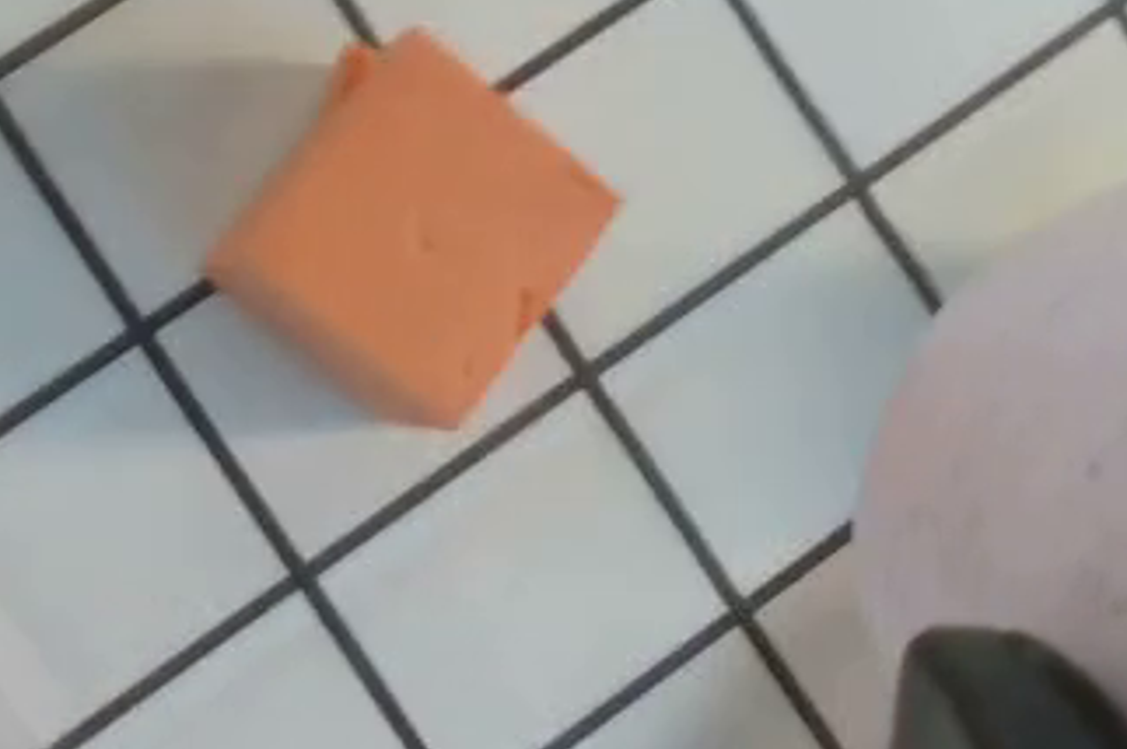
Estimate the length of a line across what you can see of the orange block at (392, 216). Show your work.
Physical size ≈ 4.0 cm
Opposite edges: (297, 145), (533, 321)
Size in the image = √((533 - 297)² + (321 - 145)²) = 294 px
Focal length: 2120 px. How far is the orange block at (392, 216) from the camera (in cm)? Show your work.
Distance from the camera = focal length × physical size / size in the image = 2120 × 4.0 / 294 = 28.8 cm
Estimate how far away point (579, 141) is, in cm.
32.8
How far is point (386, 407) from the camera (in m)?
0.30
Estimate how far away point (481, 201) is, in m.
0.28
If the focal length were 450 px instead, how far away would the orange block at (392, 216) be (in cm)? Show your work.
Distance from the camera = focal length × physical size / size in the image = 450 × 4.0 / 294 = 6.1 cm
